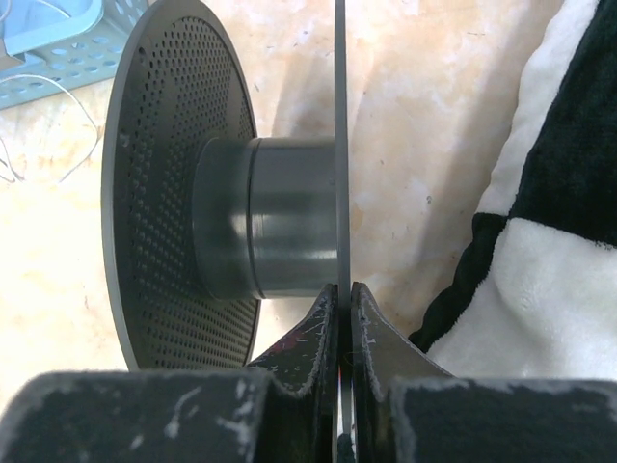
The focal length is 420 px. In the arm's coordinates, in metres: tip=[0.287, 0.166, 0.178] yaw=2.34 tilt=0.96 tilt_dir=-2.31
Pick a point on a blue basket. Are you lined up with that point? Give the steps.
Blue basket: at (67, 48)
Where the gripper would land if it went straight down: (369, 281)
Gap right in the picture ~ -0.186 m
Gap up in the picture ~ 0.145 m
Picture right, in the arm's axes = (cos(yaw), sin(yaw)) = (cos(2.34), sin(2.34)) = (-0.696, 0.718)
Picture up, in the arm's axes = (-sin(yaw), cos(yaw)) = (-0.718, -0.696)
Move = gap right * picture right + gap up * picture up = -0.186 * (-0.696, 0.718) + 0.145 * (-0.718, -0.696) = (0.025, -0.234) m
New position = tip + move = (0.287, 0.166) + (0.025, -0.234) = (0.312, -0.068) m
Distance to move = sqrt(0.025**2 + (-0.234)**2) = 0.235 m
Lined up (within 0.02 m)? 0.235 >= 0.02, so no
